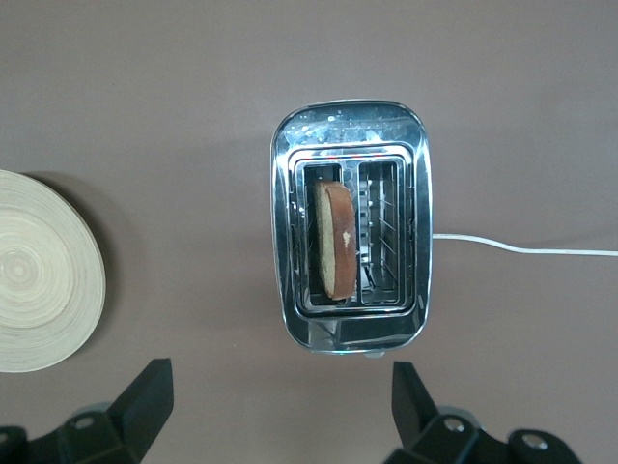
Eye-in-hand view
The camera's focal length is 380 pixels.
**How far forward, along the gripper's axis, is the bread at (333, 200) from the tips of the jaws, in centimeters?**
15.8 cm

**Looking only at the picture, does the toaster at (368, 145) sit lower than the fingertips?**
no

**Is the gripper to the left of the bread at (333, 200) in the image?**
yes

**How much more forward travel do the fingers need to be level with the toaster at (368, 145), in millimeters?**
197 mm

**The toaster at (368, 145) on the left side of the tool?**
no

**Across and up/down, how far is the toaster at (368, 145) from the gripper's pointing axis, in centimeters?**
right: 6.5 cm / up: 11.9 cm

